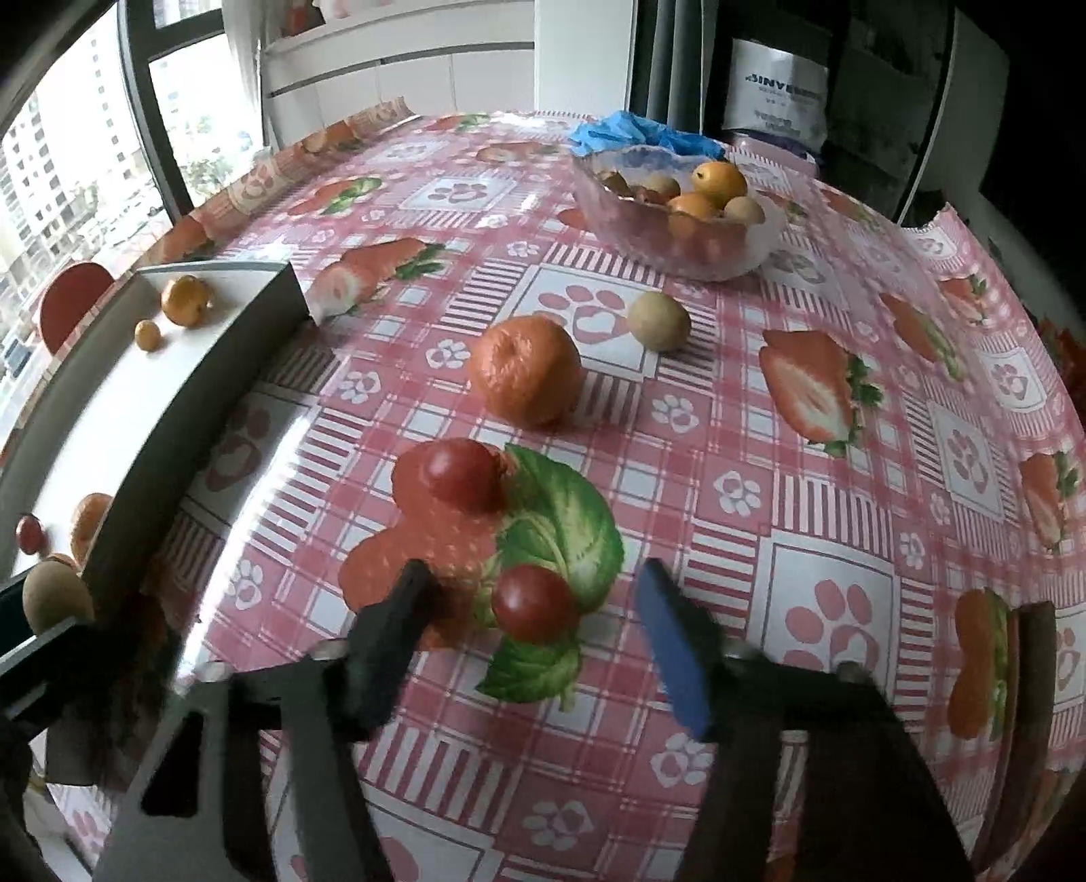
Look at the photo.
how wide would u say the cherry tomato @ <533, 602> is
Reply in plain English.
2.2 cm wide.
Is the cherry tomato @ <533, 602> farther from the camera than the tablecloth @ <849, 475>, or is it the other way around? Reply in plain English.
The tablecloth, it's more distant.
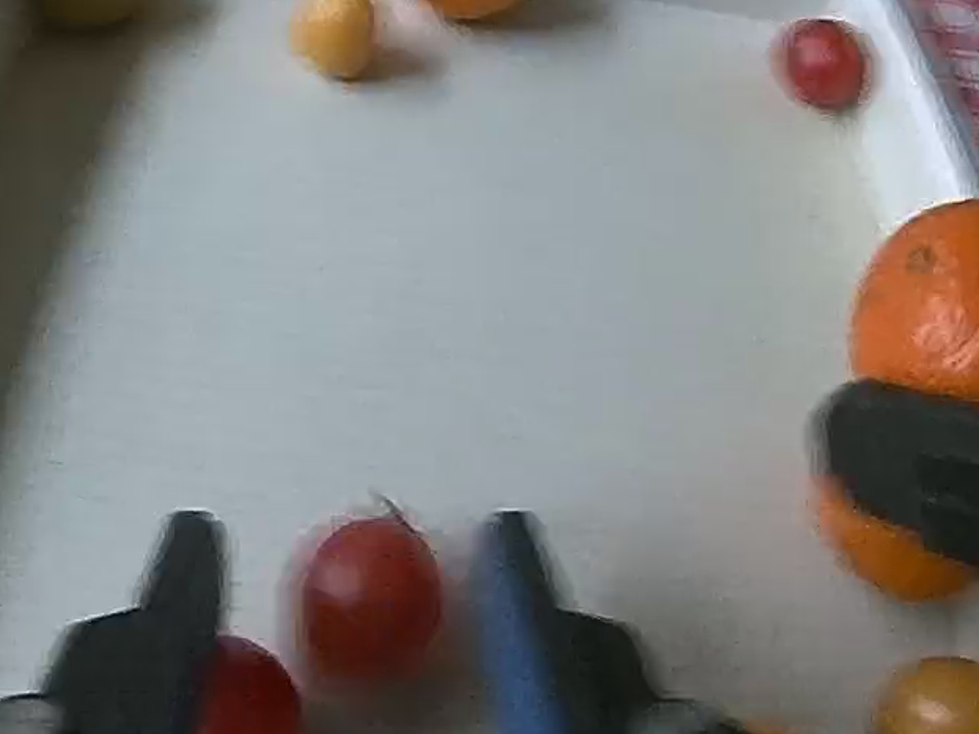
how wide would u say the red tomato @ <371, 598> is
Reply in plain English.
2.0 cm wide.
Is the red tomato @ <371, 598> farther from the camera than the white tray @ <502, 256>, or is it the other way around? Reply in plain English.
The white tray, it's more distant.
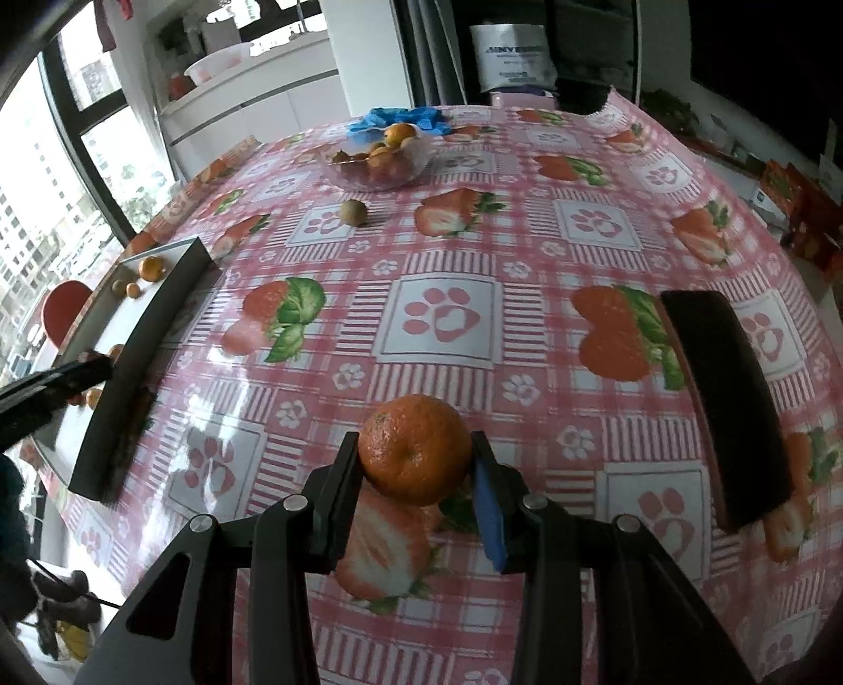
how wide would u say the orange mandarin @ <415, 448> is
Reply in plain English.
3.7 cm wide.
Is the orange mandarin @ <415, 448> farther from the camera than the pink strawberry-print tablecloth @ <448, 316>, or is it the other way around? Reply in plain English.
The pink strawberry-print tablecloth, it's more distant.
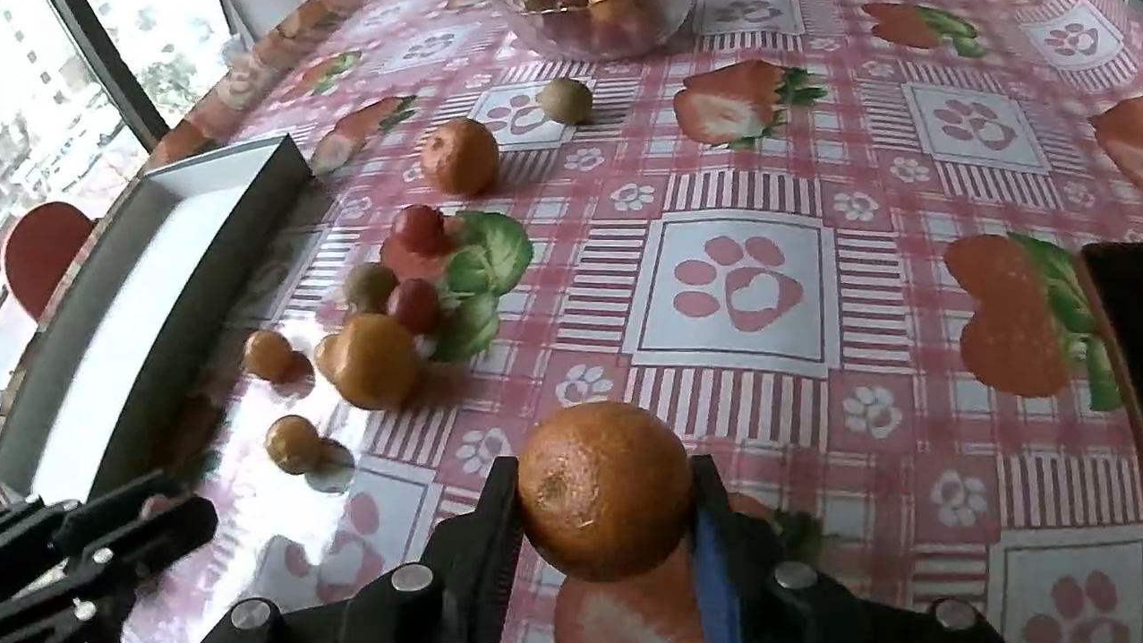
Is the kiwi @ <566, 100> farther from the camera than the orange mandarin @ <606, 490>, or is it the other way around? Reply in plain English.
The kiwi, it's more distant.
